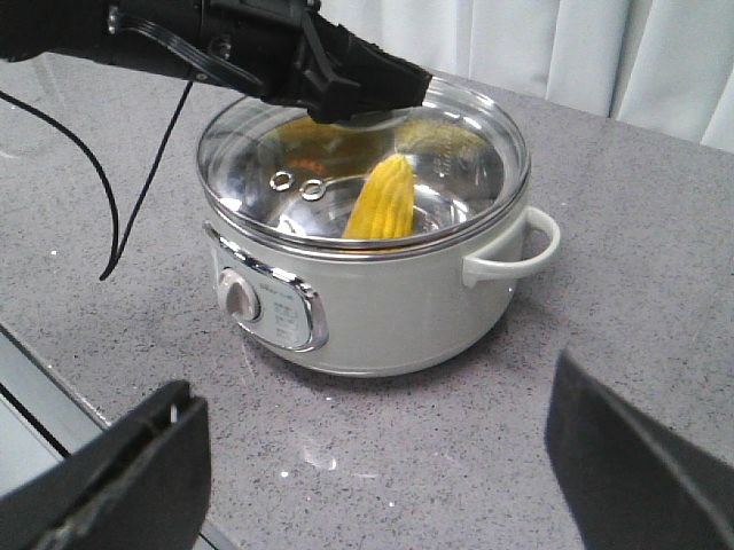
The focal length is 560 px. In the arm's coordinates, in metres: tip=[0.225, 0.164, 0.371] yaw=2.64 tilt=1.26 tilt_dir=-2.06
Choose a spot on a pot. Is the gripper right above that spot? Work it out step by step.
Pot: pixel (367, 299)
Going straight down, the gripper lands: below the picture
Gap right in the picture ≈ -0.010 m
Gap up in the picture ≈ 0.188 m
Picture right, in the arm's axes = (cos(yaw), sin(yaw)) = (cos(2.64), sin(2.64)) = (-0.877, 0.481)
Picture up, in the arm's axes = (-sin(yaw), cos(yaw)) = (-0.481, -0.877)
Move = gap right · picture right + gap up · picture up = -0.010 · (-0.877, 0.481) + 0.188 · (-0.481, -0.877) = (-0.082, -0.170) m
New position = tip + move = (0.225, 0.164) + (-0.082, -0.170) = (0.143, -0.006) m
Distance to move = √((-0.082)² + (-0.170)²) = 0.189 m
Lined up (within 0.02 m)? 0.189 ≥ 0.02, so no
